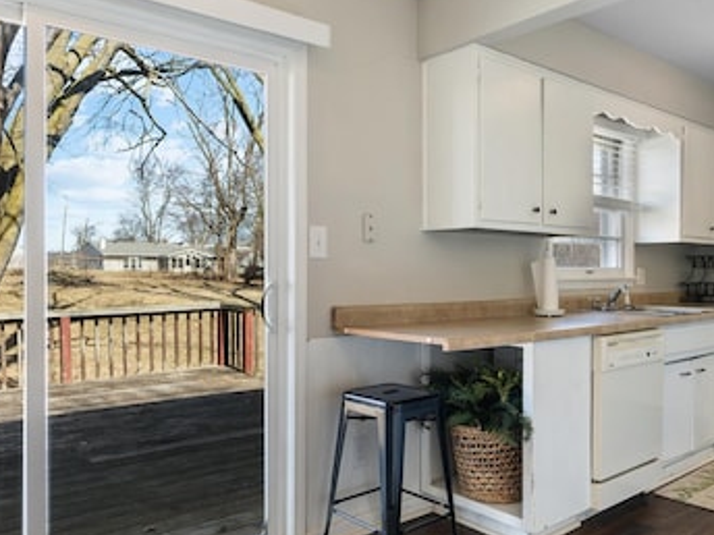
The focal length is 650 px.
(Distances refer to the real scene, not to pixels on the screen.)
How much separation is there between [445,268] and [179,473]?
149 cm

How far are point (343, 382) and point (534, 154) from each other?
4.66 feet

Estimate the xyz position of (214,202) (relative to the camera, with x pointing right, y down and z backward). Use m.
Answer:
(-0.54, -0.25, -2.43)

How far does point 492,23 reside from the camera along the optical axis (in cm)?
268

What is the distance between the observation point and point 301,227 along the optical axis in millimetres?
2542

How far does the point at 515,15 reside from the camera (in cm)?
259

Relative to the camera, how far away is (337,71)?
268 cm

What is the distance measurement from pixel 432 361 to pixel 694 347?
1.55 metres

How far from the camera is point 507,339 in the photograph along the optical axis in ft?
7.89

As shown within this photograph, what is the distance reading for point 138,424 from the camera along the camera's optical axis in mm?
2328

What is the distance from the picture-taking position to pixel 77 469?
2.16m

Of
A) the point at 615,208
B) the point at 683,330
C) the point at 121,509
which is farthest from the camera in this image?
the point at 615,208

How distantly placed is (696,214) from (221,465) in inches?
137

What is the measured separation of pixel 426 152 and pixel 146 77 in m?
1.31

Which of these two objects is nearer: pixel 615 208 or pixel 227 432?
pixel 227 432

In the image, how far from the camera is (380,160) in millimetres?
2841

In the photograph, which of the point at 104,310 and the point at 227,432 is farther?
the point at 227,432

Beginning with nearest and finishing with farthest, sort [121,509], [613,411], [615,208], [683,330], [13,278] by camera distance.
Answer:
[13,278]
[121,509]
[613,411]
[683,330]
[615,208]

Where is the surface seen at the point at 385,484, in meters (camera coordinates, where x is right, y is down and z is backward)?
(0.10, 0.76, -2.29)

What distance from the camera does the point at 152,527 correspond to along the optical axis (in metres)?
2.41

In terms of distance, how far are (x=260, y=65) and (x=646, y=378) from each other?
223cm

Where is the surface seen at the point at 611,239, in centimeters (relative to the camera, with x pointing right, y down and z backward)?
(163, -18, -425)

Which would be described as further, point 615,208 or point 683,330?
point 615,208
